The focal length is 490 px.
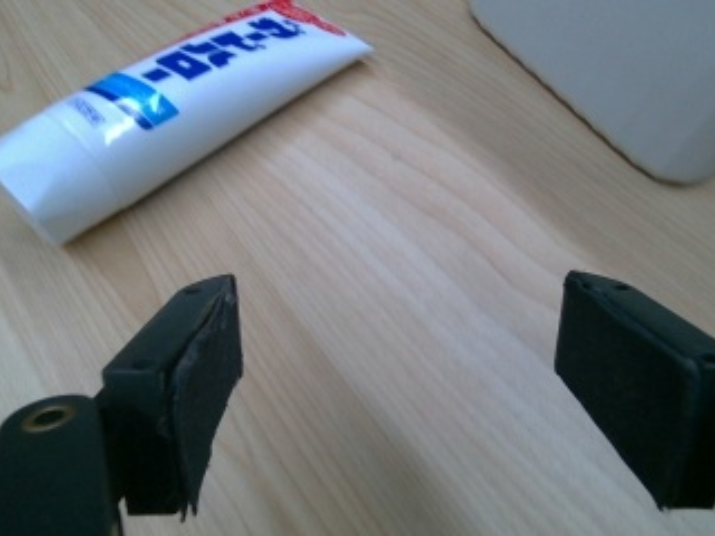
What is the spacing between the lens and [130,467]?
0.218 feet

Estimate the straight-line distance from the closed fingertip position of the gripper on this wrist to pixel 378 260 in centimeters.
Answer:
6.8

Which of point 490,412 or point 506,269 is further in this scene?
point 506,269

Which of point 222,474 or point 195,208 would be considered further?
point 195,208

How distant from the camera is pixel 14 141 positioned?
15.5 cm

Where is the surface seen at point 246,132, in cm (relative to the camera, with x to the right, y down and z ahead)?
(-4.7, -5.7, 20.5)

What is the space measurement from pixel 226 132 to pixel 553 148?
0.444 feet

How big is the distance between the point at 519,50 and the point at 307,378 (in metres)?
0.172

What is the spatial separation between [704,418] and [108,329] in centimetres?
16.4

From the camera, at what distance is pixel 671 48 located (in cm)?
16.1

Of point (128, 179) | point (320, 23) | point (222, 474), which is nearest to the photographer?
point (222, 474)

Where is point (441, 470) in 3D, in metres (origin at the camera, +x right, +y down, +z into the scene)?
(0.025, 0.062, 0.147)

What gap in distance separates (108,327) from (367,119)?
131 millimetres

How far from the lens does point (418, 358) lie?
16.3 cm

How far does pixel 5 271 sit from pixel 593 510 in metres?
0.210

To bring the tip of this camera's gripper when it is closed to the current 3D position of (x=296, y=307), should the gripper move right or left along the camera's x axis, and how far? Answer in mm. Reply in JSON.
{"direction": "left", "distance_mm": 31}

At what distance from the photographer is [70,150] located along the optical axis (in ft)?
0.513

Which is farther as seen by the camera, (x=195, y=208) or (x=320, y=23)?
(x=320, y=23)

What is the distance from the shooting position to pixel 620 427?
80 millimetres

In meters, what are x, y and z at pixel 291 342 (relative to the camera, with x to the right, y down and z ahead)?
(-0.022, 0.025, 0.164)

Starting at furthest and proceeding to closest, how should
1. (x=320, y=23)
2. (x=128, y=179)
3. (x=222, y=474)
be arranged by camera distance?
(x=320, y=23)
(x=128, y=179)
(x=222, y=474)

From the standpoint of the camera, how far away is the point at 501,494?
0.145 metres

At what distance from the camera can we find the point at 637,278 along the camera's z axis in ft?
0.589

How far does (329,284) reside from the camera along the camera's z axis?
174mm

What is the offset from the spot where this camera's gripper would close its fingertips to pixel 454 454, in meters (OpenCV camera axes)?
(0.021, 0.051, 0.037)

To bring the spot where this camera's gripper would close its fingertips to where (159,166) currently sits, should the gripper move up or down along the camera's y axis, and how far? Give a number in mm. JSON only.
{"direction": "up", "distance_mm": 43}

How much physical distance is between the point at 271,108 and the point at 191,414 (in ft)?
0.509
